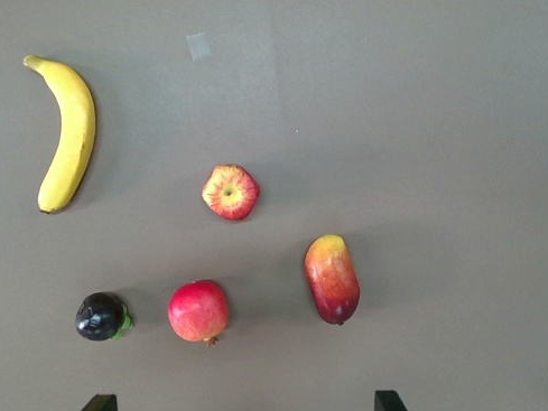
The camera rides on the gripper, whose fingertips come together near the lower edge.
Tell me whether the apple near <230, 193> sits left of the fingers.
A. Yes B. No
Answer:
A
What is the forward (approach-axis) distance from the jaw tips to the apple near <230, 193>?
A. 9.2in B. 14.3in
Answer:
B
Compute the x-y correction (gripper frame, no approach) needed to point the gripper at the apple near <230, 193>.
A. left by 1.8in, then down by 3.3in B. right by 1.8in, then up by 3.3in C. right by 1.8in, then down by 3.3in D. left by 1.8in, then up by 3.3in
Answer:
D
